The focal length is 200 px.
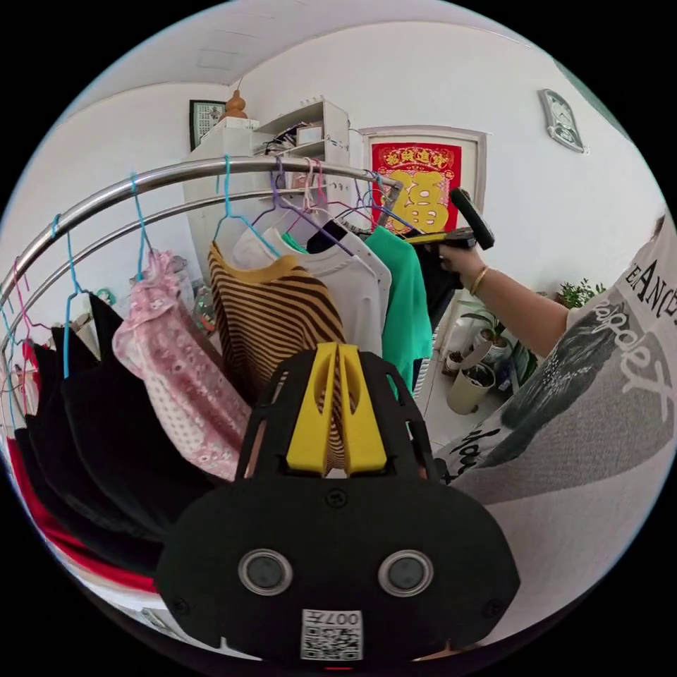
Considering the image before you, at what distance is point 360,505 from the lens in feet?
0.145

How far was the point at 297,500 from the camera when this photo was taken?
4.5cm

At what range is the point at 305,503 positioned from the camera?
44 mm

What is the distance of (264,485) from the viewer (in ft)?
0.156

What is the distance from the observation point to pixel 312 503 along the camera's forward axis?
44 millimetres

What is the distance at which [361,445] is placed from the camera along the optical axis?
0.219 ft
